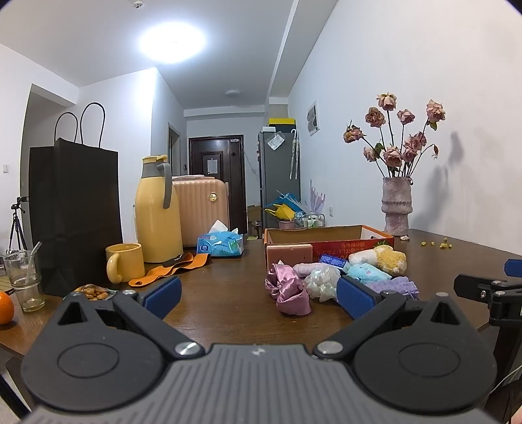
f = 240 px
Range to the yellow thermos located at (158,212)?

About 65.3 centimeters.

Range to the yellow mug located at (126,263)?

About 49.9 centimeters.

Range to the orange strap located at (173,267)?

About 59.9 centimeters.

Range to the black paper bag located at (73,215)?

About 40.3 centimeters.

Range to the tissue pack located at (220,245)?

About 71.9 centimeters.

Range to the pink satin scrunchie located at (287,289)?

About 35.8 centimeters.

